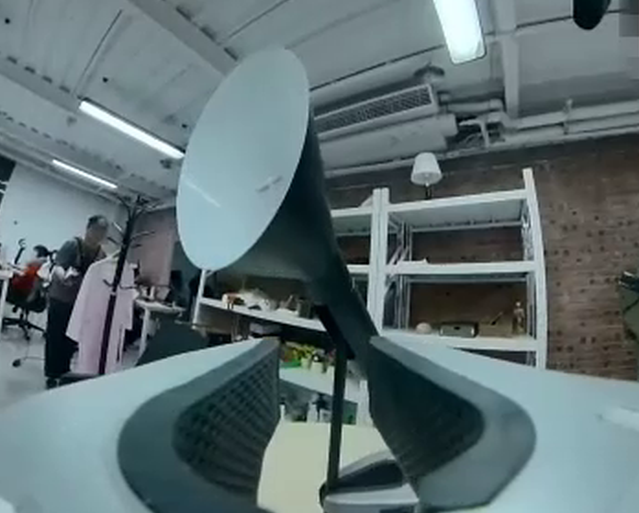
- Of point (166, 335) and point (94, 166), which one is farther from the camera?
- Point (94, 166).
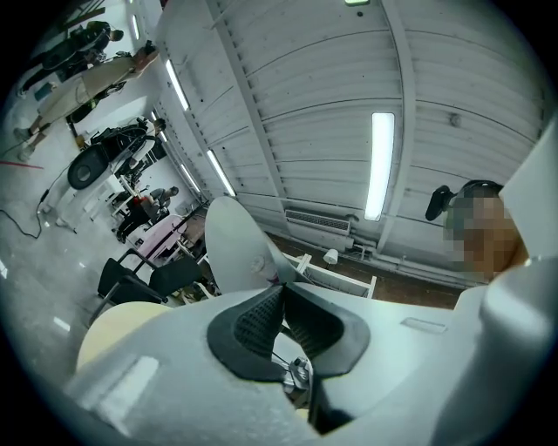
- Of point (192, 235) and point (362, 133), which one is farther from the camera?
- Point (192, 235).
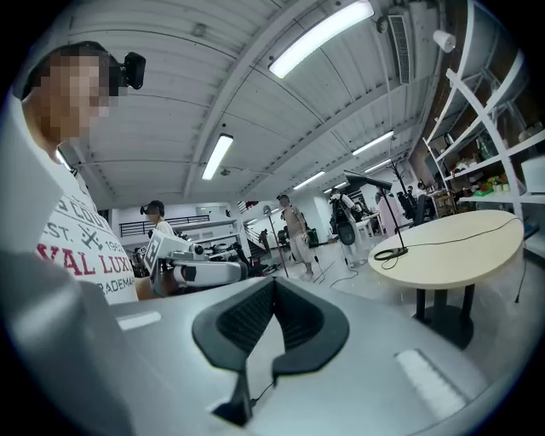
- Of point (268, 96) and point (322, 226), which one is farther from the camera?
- Point (322, 226).
